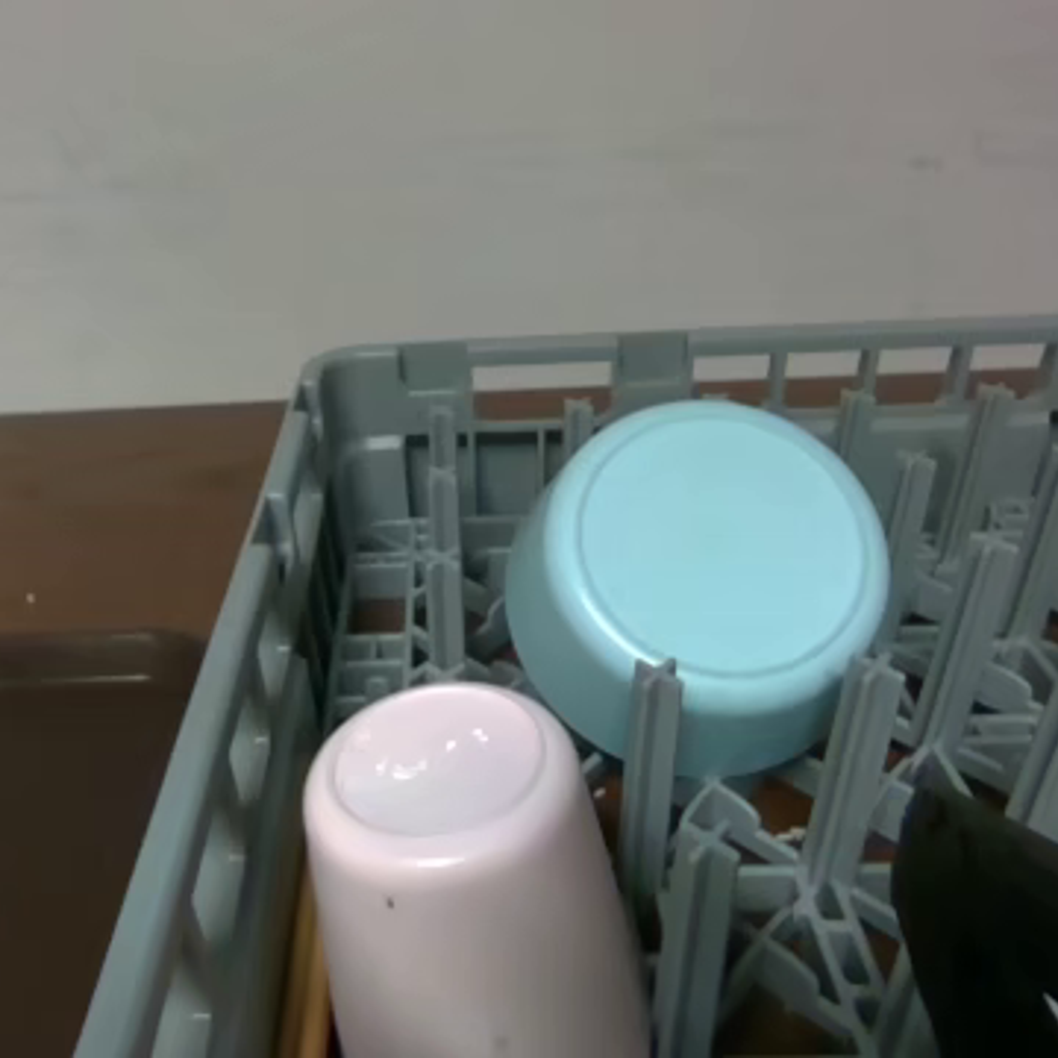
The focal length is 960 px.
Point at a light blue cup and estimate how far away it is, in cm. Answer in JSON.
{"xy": [700, 545], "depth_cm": 26.8}
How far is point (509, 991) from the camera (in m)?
0.175
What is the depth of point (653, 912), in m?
0.258
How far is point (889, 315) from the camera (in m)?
0.571
